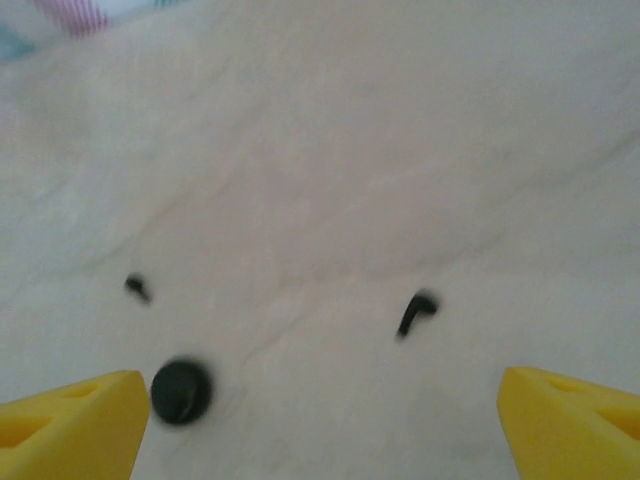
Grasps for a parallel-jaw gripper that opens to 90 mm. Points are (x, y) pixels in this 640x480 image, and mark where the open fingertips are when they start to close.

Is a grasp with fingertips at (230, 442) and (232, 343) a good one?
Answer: No

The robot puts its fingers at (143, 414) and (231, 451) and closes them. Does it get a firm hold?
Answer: No

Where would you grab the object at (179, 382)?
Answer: [[187, 441], [192, 347]]

